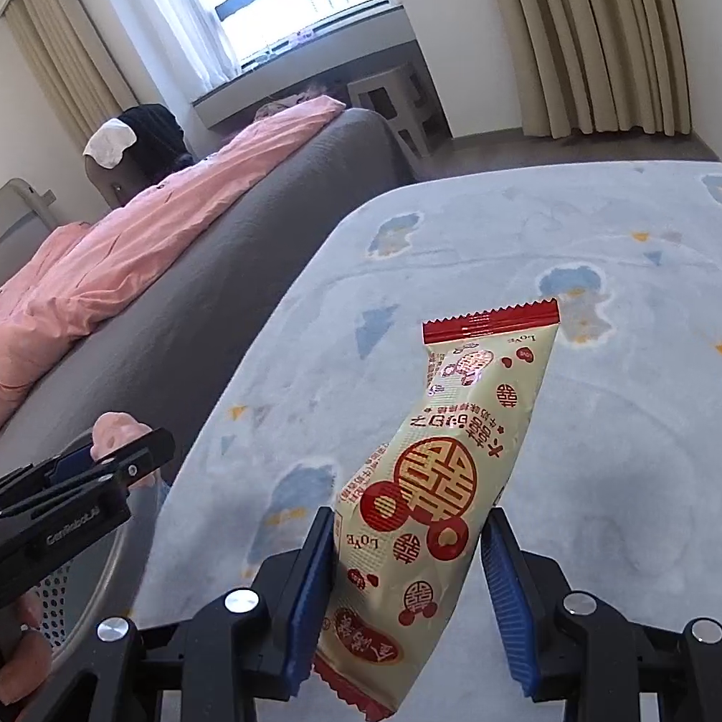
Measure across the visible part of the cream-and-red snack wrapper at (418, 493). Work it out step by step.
Physical size ≈ 3.4 cm
Edge pixels: (360, 469), (485, 521)
Apparent size = √((485 − 360)² + (521 − 469)²) = 135 px
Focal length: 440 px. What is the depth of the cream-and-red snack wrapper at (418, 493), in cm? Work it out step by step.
Depth = focal length × physical size / apparent size = 440 × 3.4 / 135 = 11.1 cm
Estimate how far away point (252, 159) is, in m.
0.70
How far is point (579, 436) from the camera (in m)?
0.21
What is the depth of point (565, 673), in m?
0.06
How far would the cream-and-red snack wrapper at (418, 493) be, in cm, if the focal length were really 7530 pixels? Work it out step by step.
Depth = focal length × physical size / apparent size = 7530 × 3.4 / 135 = 189.6 cm
